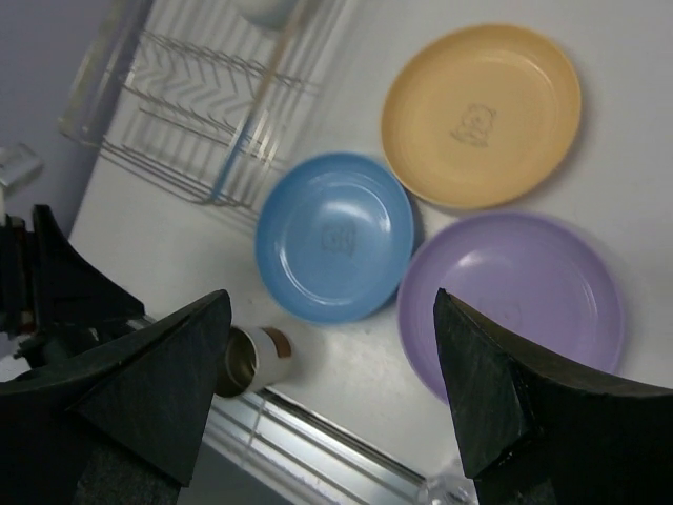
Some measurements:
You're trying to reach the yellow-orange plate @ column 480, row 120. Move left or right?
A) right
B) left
A)
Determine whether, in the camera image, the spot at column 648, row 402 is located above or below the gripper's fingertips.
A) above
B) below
B)
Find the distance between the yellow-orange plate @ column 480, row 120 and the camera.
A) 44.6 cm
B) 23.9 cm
A)
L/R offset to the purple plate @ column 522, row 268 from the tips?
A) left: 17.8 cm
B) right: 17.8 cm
B)
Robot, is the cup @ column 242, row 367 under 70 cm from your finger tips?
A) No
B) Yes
B)
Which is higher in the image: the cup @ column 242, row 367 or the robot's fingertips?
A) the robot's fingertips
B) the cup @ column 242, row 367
A)
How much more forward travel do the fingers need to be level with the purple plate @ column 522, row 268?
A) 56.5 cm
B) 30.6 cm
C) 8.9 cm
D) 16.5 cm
D)
